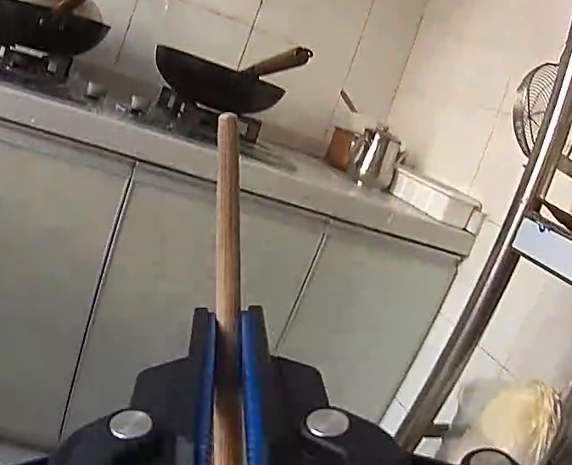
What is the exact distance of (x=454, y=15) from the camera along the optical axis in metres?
1.424

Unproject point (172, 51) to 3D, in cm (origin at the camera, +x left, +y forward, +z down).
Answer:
(24.3, 107.3, -39.4)

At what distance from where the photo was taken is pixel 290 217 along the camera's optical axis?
1018mm

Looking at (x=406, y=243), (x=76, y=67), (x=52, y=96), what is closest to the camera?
(x=52, y=96)

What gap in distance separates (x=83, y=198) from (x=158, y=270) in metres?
0.198

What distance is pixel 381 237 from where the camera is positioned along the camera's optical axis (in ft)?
3.633

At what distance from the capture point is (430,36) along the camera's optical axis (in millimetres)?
1515

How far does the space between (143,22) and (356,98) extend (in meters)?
0.685

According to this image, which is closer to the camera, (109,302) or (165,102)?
(109,302)

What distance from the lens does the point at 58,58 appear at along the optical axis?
42.66 inches

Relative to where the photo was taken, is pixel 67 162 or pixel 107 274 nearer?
pixel 67 162

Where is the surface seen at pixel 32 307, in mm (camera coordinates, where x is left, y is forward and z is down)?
(477, 908, 151)

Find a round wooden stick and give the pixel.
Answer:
(227, 259)

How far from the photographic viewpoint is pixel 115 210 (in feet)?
2.950

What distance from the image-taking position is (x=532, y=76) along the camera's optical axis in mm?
598

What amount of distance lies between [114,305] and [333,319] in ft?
1.540

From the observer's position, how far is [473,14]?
133.9 cm

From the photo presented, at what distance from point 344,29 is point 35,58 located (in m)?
0.912
